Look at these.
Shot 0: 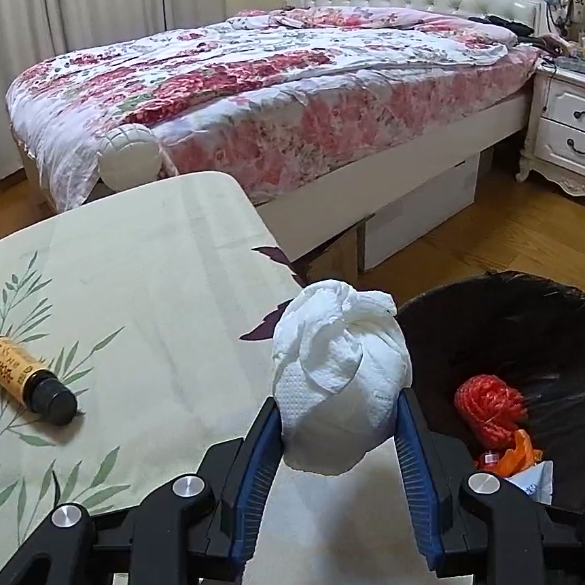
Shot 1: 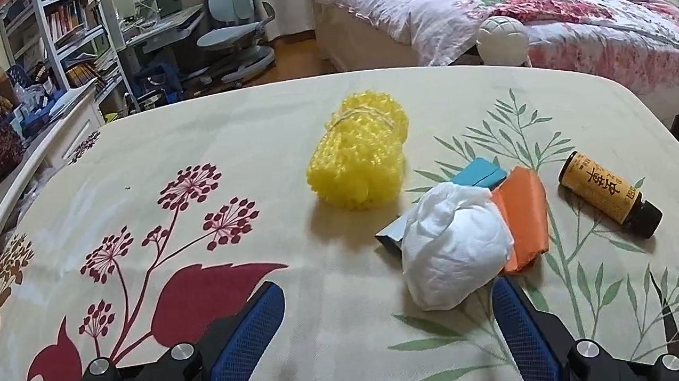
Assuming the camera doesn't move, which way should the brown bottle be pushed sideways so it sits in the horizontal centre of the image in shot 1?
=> Left.
